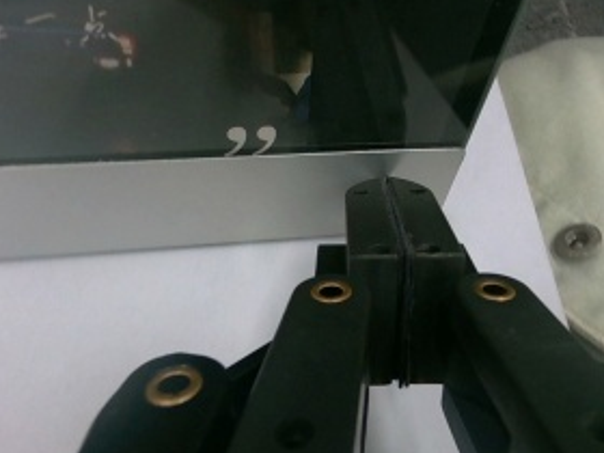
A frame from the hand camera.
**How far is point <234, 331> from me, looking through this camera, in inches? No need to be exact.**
I'd estimate 4 in.

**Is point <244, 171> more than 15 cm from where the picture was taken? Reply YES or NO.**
NO

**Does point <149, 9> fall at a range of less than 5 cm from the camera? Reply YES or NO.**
NO

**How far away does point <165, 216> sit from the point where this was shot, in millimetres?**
It's roughly 102 mm from the lens.

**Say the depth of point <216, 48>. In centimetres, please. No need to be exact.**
8 cm from the camera.

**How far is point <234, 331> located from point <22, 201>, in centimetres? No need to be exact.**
It's about 5 cm.

